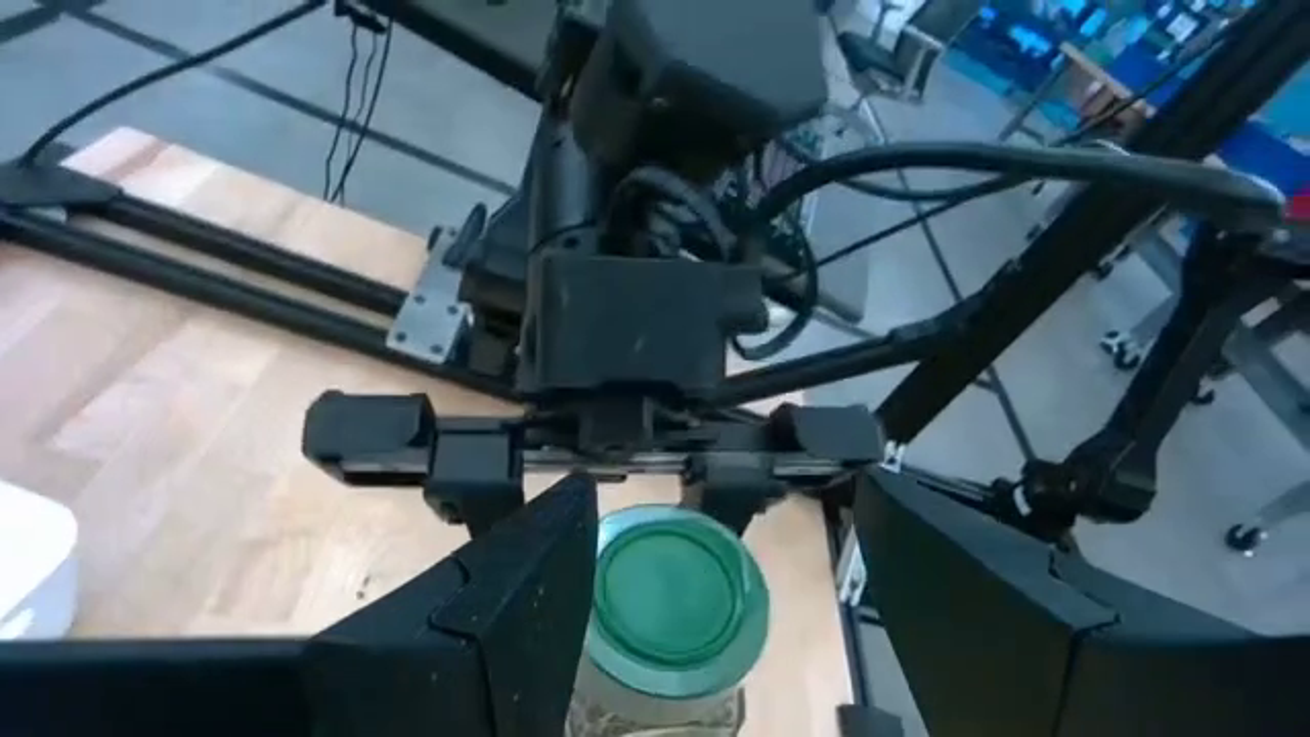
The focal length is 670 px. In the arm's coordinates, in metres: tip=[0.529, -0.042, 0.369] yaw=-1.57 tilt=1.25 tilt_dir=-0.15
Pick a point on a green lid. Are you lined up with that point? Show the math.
Green lid: at (672, 594)
Going straight down, the gripper lands at: (632, 605)
Error right in the image ≈ 0.007 m
Error up in the image ≈ 0.003 m
Image right, in the arm's axes = (cos(yaw), sin(yaw)) = (cos(-1.57), sin(-1.57)) = (0.001, -1.000)
Image up, in the arm's axes = (-sin(yaw), cos(yaw)) = (1.000, 0.001)
Move = error right × image right + error up × image up = 0.007 × (0.001, -1.000) + 0.003 × (1.000, 0.001) = (0.003, -0.007) m
Goal = tip + move = (0.529, -0.042) + (0.003, -0.007) = (0.532, -0.049) m
Distance to move = √(0.003² + (-0.007)²) = 0.008 m
Lined up (within 0.02 m)? 0.008 < 0.02, so yes
